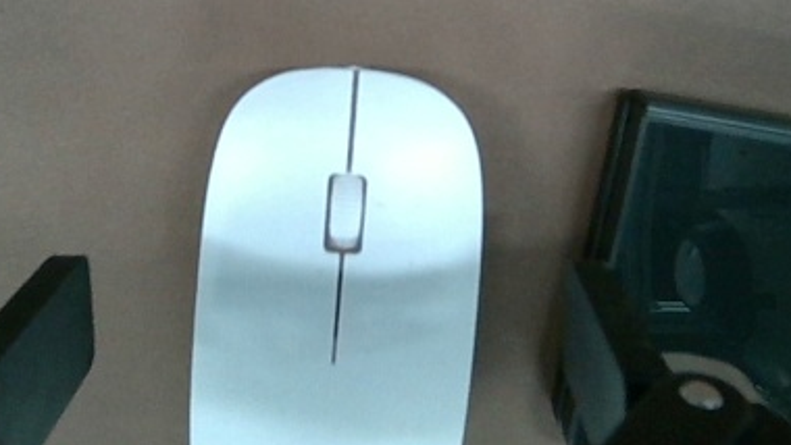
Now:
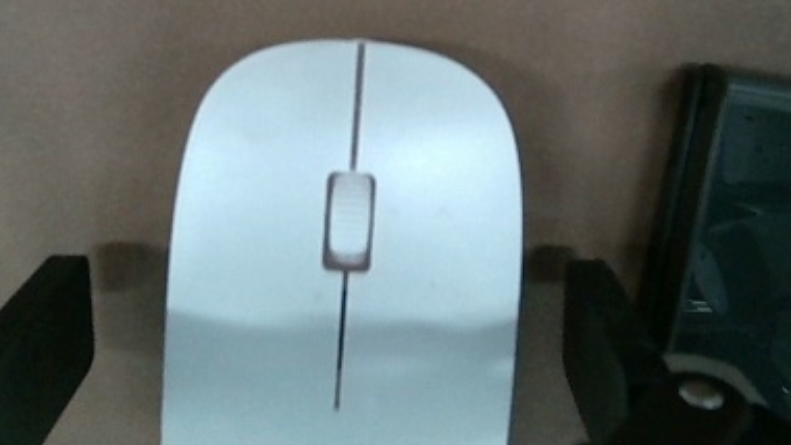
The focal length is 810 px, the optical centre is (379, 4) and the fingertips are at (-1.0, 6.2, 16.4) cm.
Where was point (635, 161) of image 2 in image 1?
[575, 168]
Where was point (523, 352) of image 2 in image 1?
[482, 324]
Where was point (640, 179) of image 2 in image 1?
[578, 183]
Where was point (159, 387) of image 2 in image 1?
[190, 340]
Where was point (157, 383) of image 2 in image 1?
[188, 336]
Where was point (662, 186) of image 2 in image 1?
[597, 189]
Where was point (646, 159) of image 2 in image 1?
[583, 166]
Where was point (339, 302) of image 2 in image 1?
[336, 279]
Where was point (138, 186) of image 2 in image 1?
[169, 184]
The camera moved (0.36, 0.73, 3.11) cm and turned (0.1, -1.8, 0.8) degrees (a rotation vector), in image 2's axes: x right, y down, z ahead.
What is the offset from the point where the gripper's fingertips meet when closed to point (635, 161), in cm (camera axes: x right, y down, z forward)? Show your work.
In image 1: (575, 168)
Lens distortion: small
Corrected for the turn = (575, 168) rotated by (-0.1, 1.8, -0.8) degrees = (605, 168)
Disparity in x = 605 − 635 = -30 px
Pixels from centre = 605 − 379 = 226 px
Depth = (focal length × move right − pixels from centre × move ahead) ÷ disparity = (810 × 0.36 − 226 × 3.11) ÷ (-30) = (291.6 − 702.86) ÷ (-30) = -411.26 ÷ (-30) = 13.7 cm
Right of the camera = (x − centre x) × depth ÷ focal length = (635 − 379) × 13.7 ÷ 810 = 4.3 cm
Down from the camera = (y − centre y) × depth ÷ focal length = (161 − 4) × 13.7 ÷ 810 = 2.7 cm
From the fingertips = (right, down, depth) − fingertips = (4.3, 2.7, 13.7) − (-1.0, 6.2, 16.4) = (5.3, -3.5, -2.7) cm
If I closed now, would that point be between the fingertips? no
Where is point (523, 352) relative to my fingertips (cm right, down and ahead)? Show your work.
In image 1: (482, 324)
Lens distortion: small
Corrected for the turn = (482, 324) rotated by (-0.1, 1.8, -0.8) degrees = (513, 325)
Disparity in y = 325 − 352 = -27 px
Pixels from centre = 325 − 4 = 321 px
Depth = (focal length × move down − pixels from centre × move ahead) ÷ disparity = (810 × 0.73 − 321 × 3.11) ÷ (-27) = (591.3 − 998.31) ÷ (-27) = -407.01 ÷ (-27) = 15.1 cm
Right of the camera = (x − centre x) × depth ÷ focal length = (523 − 379) × 15.1 ÷ 810 = 2.7 cm
Down from the camera = (y − centre y) × depth ÷ focal length = (352 − 4) × 15.1 ÷ 810 = 6.5 cm
From the fingertips = (right, down, depth) − fingertips = (2.7, 6.5, 15.1) − (-1.0, 6.2, 16.4) = (3.7, 0.3, -1.3) cm
If I closed now, would that point be between the fingertips? maybe
